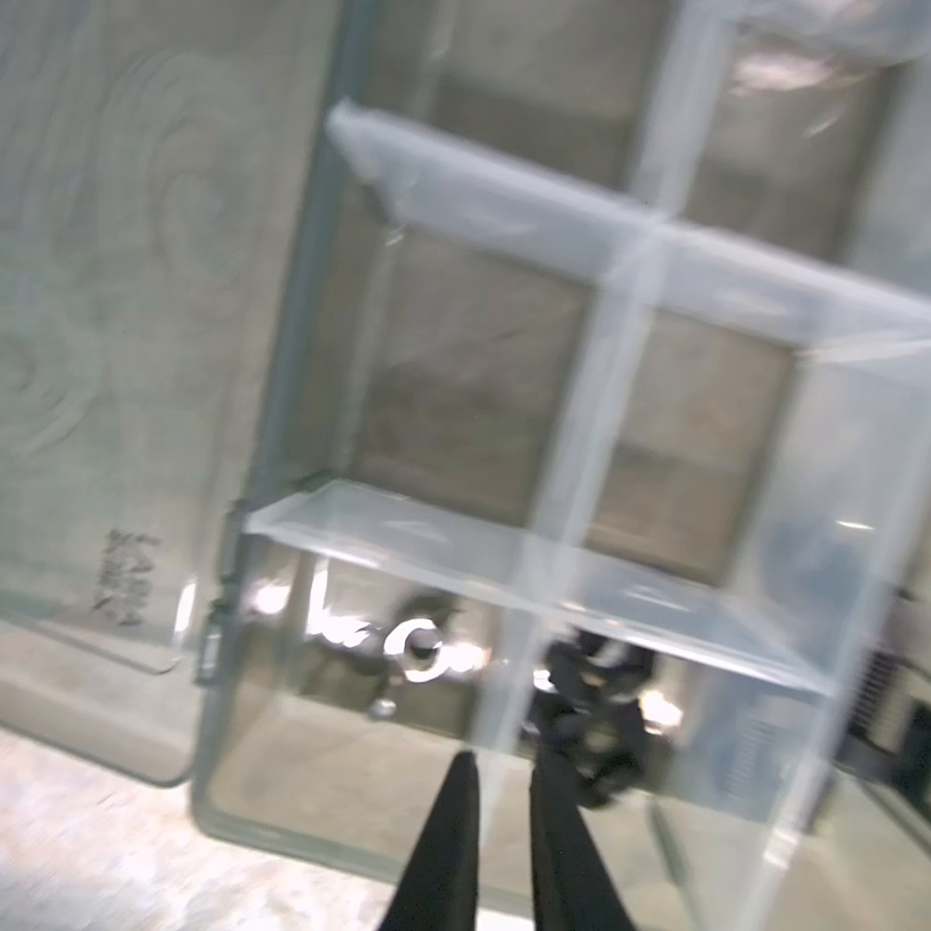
**How far away does the lid at pixel 39,169 sit from the point where this was shot?**
Around 0.146 m.

**To point the jaws dead-on at the lid at pixel 39,169, how much should they move horizontally and vertically in the end effector's frame?**
0.128 m left / 0.094 m up.

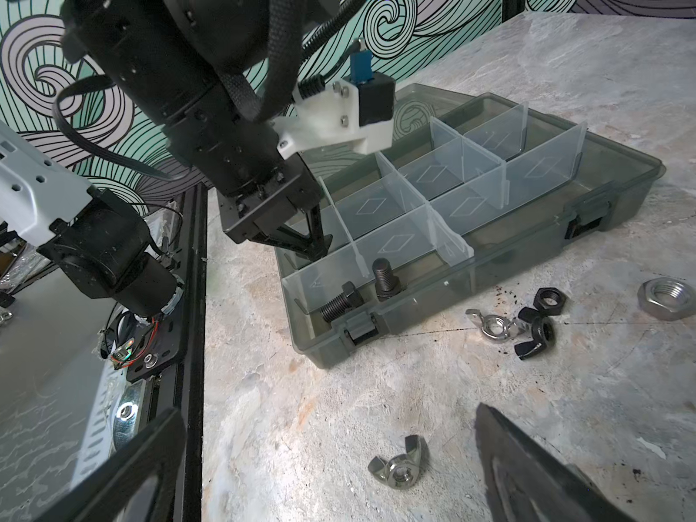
**How far away does the silver nut at pixel 669,299 sit from the point where this was shot?**
Around 0.196 m.

